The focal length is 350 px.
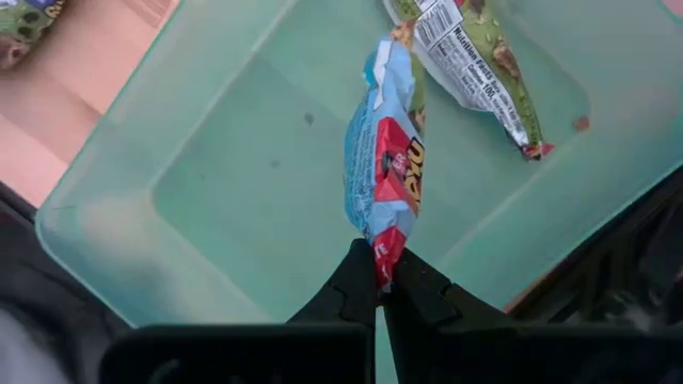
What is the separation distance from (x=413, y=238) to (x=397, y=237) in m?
0.122

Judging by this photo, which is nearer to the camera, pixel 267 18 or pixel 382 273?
pixel 382 273

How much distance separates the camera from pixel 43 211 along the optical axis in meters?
0.244

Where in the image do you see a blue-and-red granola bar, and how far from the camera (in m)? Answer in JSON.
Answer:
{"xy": [386, 160], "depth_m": 0.096}

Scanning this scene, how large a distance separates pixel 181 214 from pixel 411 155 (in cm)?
18.2

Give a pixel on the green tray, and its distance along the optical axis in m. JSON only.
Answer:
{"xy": [213, 203], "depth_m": 0.223}

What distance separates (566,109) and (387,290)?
0.162 meters

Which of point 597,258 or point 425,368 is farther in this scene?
point 597,258

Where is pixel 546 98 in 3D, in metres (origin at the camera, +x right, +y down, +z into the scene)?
(0.110, -0.051, 0.184)

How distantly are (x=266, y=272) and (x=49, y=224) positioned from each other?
164mm

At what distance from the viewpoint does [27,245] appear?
0.251 m

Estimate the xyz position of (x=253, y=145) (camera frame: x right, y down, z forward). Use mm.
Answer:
(-55, -29, 212)

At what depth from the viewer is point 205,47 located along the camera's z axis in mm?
204

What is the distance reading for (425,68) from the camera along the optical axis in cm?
18.9

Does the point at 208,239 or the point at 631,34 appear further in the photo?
the point at 208,239

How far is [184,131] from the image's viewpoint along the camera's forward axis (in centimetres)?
21.6

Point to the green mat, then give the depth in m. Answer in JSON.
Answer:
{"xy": [213, 160], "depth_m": 0.217}

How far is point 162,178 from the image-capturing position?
225mm

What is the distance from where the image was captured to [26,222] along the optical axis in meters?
0.247

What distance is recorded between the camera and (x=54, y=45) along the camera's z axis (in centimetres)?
21.7
